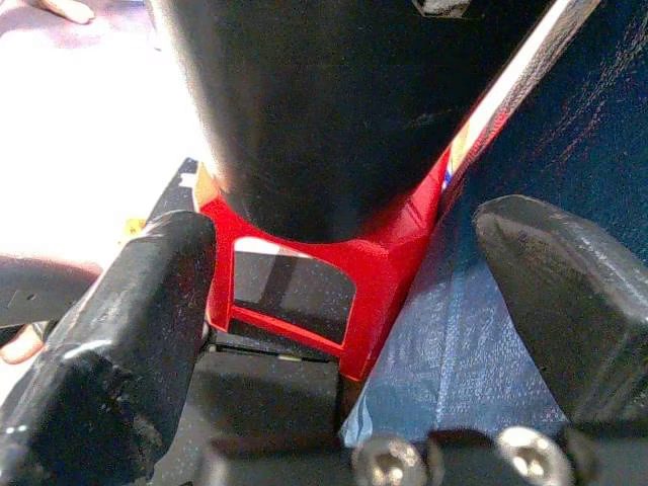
Can you tell me which is farther away, pixel (298,370) or pixel (347,163)? Answer in a sentence. That's pixel (298,370).
Range to pixel (297,278), in inches? Tell me briefly. Roughly 33.3 inches.
So is pixel (462,323) further from the camera than 18 inches, would you say? Write 1 for yes and 0 for no. 0
How long would a straight line from pixel (298,370) to pixel (621,150) be, in inches? Tell me briefly. 27.3 inches
Which would the camera see as farther away: pixel (621,150) or pixel (474,368)? Answer in a sentence. Pixel (474,368) is further.
Please give distance of pixel (347,163) from pixel (474,368). Measure in inches. Tell me briefly. 5.6 inches or so.
In this picture, how far from the camera is pixel (192,20), in inches? Answer in a sentence. It's about 7.7 inches away.
